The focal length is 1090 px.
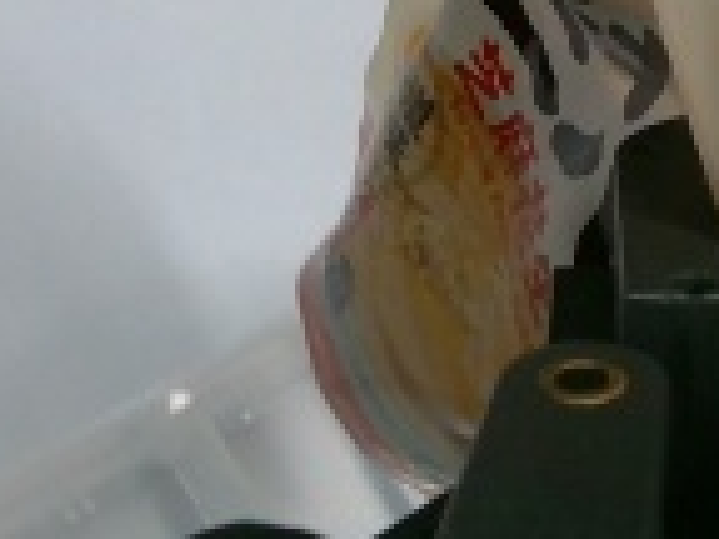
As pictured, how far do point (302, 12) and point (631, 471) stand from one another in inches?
12.21

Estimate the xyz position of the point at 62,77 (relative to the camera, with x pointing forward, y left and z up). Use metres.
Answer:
(0.333, 0.082, 0.056)

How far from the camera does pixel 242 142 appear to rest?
34.1 centimetres

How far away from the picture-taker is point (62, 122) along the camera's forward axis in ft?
1.084

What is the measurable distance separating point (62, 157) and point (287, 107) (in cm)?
6.4

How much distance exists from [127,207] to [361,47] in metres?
0.088

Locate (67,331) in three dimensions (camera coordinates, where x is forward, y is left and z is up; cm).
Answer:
(31.7, 7.4, -1.5)

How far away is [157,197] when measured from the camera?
0.331 meters

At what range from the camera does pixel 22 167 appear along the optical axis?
32.5 centimetres

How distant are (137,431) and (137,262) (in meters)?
0.046

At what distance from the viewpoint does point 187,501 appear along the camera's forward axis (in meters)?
0.313

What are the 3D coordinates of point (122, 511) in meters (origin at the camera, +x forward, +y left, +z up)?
(0.310, 0.057, -0.061)

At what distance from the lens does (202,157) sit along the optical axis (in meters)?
0.337

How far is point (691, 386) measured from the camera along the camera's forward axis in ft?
0.257

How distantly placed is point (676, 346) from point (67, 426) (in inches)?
10.03

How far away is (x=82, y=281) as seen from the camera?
1.054 feet

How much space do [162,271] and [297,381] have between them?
48 millimetres

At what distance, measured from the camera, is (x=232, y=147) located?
1.114 feet
